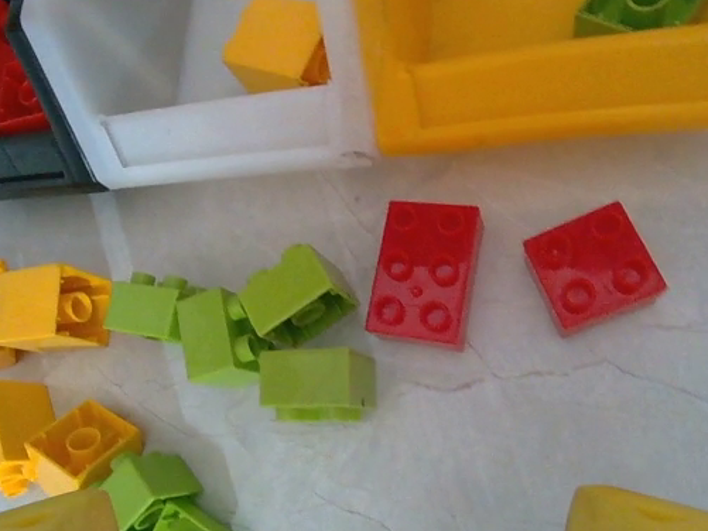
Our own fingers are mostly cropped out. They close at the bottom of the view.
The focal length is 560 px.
**Question:** Shift the hand to face the orange bin at column 564, row 88: how much over and up or down?
1: right 7cm, up 6cm
2: right 7cm, down 6cm
3: left 7cm, down 6cm
4: left 7cm, up 6cm
**Answer:** 1: right 7cm, up 6cm

**Question:** Give the depth of the orange bin at column 564, row 88 relative to the camera.
1: 16cm
2: 31cm
**Answer:** 1: 16cm

